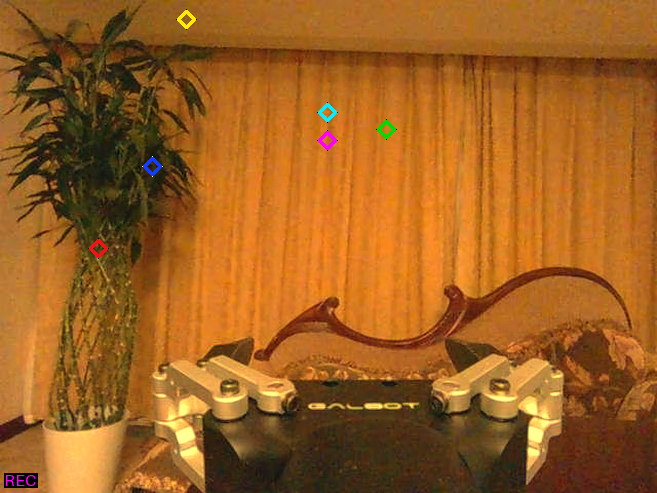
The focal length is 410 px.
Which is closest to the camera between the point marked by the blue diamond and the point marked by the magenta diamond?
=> the point marked by the blue diamond
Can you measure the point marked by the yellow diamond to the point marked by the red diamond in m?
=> ~1.28 metres
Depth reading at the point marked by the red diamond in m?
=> ~1.73 metres
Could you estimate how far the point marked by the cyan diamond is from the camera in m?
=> ~2.43 metres
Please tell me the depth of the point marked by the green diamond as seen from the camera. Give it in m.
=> ~2.42 metres
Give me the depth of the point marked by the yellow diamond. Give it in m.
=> ~2.09 metres
